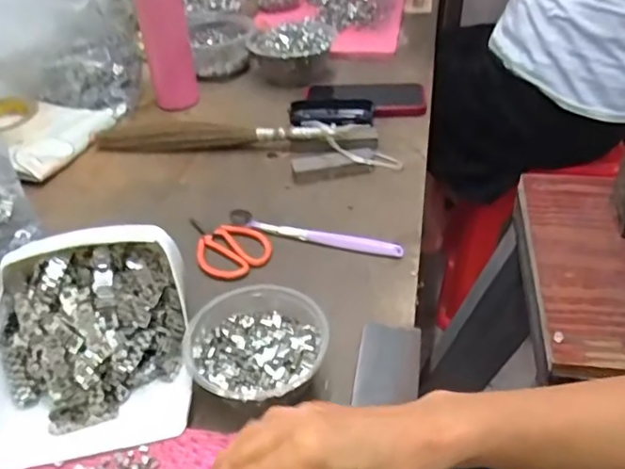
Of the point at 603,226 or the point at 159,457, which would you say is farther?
the point at 603,226

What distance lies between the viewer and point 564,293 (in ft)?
1.839

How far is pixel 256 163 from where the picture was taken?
0.692m

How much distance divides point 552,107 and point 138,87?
0.720 metres

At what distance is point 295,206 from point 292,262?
3.43 inches

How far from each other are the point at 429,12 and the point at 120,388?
922 millimetres

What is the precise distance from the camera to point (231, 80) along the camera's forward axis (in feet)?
2.953

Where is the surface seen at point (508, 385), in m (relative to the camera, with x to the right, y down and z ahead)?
(0.392, 0.302, 1.179)

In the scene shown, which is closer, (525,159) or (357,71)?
(357,71)

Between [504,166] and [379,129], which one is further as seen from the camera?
[504,166]

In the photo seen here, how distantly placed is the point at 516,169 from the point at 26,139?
86.7 centimetres

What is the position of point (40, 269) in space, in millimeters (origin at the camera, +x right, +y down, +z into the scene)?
(-218, 28, 475)

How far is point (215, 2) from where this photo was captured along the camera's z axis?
100.4cm

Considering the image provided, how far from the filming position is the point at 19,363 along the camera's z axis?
17.57 inches

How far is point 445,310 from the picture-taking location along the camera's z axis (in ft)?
4.358

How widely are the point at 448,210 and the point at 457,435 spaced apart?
99.0 cm

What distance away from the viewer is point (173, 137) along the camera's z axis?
732mm

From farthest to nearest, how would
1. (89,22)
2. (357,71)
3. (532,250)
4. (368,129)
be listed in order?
1. (357,71)
2. (89,22)
3. (368,129)
4. (532,250)

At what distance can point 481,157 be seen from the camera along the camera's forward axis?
45.94 inches

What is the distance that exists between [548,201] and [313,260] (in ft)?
0.973

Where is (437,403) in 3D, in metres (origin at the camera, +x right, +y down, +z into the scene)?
(0.074, 0.101, 0.352)

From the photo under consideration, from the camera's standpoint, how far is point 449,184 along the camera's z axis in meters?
1.225

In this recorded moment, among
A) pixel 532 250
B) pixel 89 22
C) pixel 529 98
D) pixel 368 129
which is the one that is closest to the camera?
pixel 532 250
